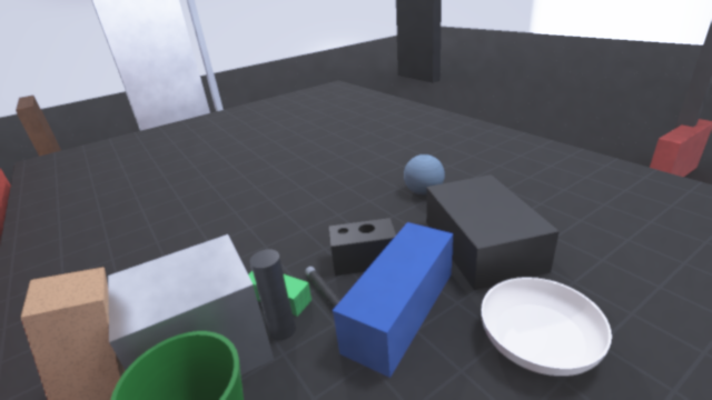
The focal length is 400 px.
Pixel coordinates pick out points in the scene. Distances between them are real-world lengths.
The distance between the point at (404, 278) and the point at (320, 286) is 10.3 centimeters.
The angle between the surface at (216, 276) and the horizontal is 0 deg.
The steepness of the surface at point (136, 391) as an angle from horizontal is 81 deg.
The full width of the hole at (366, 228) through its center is 1.9 centimeters.
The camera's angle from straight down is 60 deg.
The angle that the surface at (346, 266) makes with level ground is 90 deg.
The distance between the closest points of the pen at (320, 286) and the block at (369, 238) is 1.6 centimeters.
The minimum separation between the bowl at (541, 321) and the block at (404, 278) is 4.7 centimeters.
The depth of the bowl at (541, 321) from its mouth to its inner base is 2.1 centimeters.
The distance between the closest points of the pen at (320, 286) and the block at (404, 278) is 0.7 centimeters.
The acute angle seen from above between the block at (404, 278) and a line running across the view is 58 deg.
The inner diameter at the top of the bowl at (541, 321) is 9.4 centimeters.
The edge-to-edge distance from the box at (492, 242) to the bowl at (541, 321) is 2.2 centimeters.
